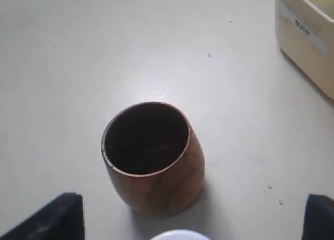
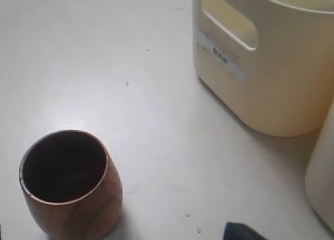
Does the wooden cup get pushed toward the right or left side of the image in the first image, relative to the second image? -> right
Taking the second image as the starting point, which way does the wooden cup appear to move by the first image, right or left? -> right
